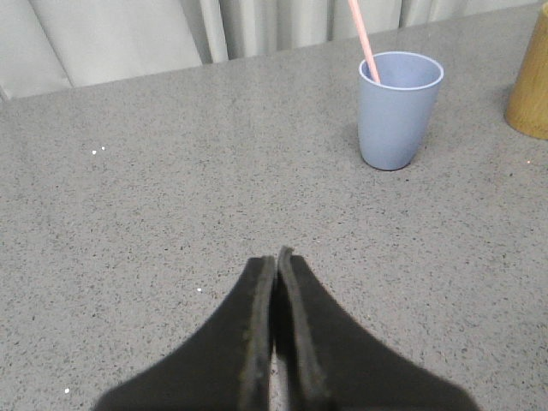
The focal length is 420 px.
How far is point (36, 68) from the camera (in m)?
0.595
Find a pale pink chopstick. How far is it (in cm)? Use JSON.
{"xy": [366, 51], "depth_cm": 41.5}
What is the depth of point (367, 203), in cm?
42.0
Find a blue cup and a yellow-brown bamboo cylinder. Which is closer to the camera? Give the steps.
Blue cup: pixel (396, 106), depth ≈ 38.8 cm
Yellow-brown bamboo cylinder: pixel (526, 116), depth ≈ 48.1 cm
Comparison: 38.8 < 48.1
Closer to the camera: blue cup
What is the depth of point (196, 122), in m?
0.549
